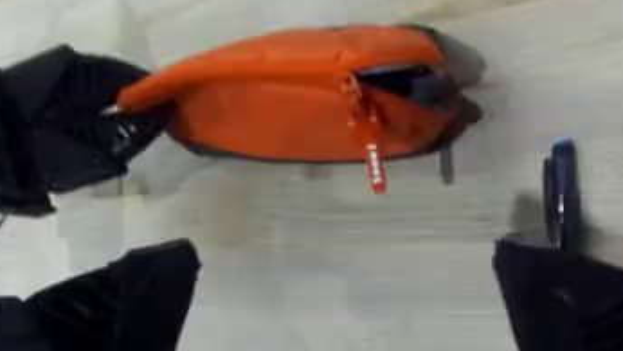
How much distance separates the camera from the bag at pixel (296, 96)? 37.3 centimetres.
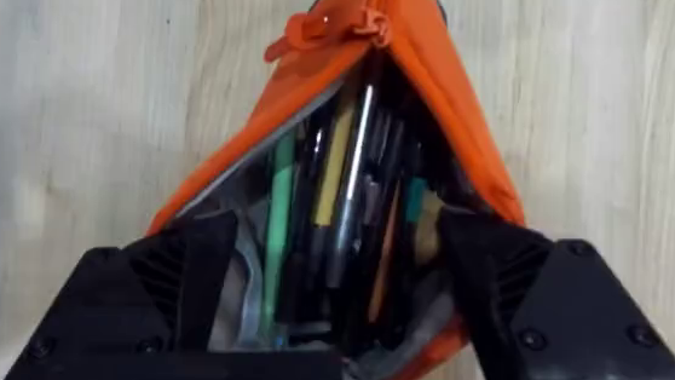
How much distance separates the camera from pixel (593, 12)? 27.3 centimetres.
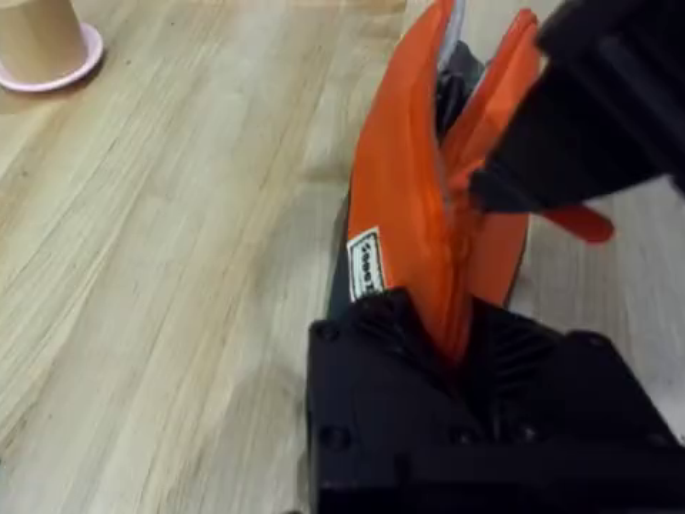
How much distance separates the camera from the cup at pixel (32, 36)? 32.1 centimetres.
